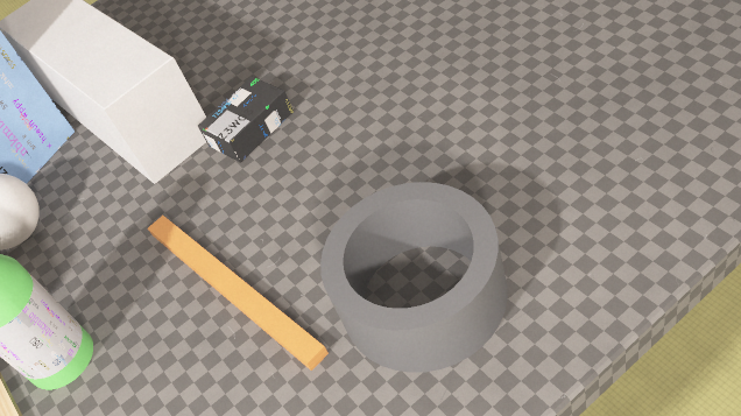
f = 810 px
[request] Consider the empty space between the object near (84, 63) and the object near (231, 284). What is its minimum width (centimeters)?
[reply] 4.4 cm
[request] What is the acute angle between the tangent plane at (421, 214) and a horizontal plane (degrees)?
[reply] 90 deg
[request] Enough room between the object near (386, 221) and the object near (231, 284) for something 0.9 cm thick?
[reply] yep
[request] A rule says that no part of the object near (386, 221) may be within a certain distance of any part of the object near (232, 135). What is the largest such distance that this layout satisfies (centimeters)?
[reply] 14.3 cm
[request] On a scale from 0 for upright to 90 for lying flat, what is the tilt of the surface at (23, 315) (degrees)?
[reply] 0 deg
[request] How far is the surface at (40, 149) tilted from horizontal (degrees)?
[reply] 90 deg
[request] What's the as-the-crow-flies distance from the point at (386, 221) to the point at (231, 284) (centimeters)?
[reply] 11.3 cm
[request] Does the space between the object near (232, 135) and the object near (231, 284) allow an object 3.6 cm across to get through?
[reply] yep
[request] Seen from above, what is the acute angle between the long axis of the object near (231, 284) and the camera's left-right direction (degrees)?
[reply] 45 deg
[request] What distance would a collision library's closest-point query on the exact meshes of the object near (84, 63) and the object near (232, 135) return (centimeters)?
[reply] 0.4 cm
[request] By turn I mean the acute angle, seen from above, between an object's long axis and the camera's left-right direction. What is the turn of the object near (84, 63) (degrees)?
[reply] 46 deg
